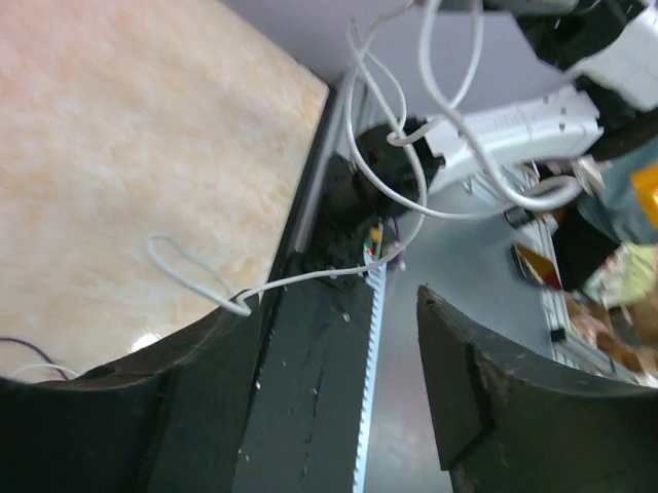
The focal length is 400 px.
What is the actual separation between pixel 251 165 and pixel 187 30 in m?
0.196

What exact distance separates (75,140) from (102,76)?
8.6 cm

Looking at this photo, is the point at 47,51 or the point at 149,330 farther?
the point at 47,51

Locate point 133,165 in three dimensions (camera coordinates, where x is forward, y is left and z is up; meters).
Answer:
(0.367, 0.185, 0.075)

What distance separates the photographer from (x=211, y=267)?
0.372 meters

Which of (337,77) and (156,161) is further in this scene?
(337,77)

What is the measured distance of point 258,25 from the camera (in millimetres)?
586

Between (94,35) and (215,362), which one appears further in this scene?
(94,35)

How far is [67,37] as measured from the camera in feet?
1.254

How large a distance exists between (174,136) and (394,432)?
1.246 ft

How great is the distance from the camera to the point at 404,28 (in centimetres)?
61.8

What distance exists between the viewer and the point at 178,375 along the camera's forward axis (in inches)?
3.00

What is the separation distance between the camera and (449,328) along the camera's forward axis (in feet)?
0.342

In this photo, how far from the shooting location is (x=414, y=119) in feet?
1.333

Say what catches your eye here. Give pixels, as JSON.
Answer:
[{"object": "white cable", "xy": [183, 278]}]

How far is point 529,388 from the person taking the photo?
6.1 centimetres

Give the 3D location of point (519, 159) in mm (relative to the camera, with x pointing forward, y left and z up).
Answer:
(419, -195, 92)

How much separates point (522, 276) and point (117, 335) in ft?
2.171
